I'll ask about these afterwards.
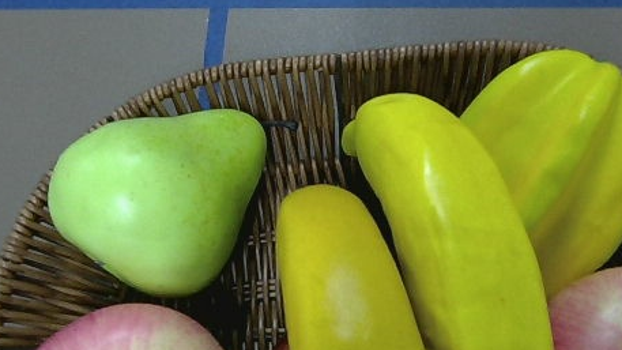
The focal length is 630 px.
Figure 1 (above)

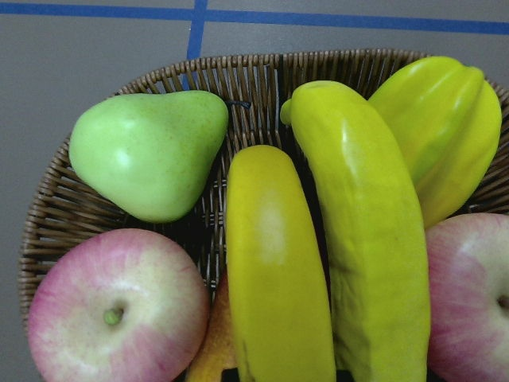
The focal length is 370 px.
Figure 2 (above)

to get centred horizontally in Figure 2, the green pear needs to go right.
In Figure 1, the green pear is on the left.
